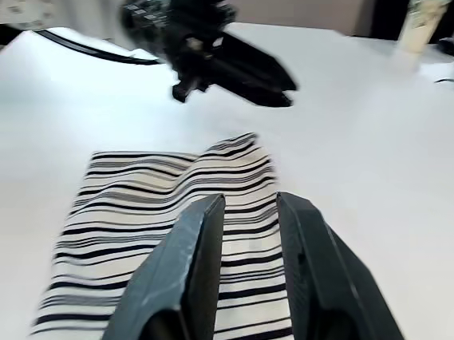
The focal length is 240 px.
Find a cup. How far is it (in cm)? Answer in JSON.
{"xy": [420, 14], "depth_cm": 64.9}
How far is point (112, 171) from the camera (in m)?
0.23
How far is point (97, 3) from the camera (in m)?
0.21
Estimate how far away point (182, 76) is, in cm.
21.9
